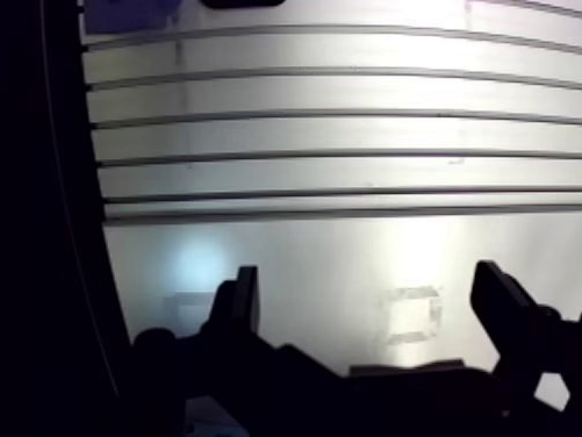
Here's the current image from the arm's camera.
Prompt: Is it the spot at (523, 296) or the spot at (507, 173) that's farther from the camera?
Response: Farther: the spot at (507, 173)

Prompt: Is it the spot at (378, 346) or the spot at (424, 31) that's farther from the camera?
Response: Farther: the spot at (378, 346)

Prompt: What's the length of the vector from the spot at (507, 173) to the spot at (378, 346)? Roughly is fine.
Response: The distance is about 12 in.

